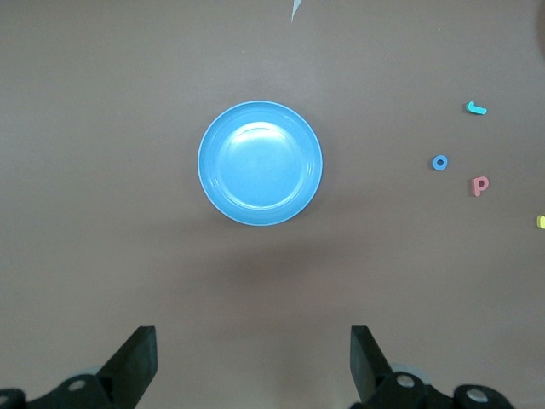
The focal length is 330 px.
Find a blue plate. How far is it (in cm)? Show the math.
Position in the image: (261, 163)
Opposite edges: (197, 163), (322, 163)
Span in pixels = 322 - 197 = 125 px
True span: about 19.7 cm
Depth = focal length * true span / span in pixels = 330 * 19.7 / 125 = 52.0 cm
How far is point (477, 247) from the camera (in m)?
0.584
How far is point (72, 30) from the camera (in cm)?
49.9
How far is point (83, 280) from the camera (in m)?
0.577
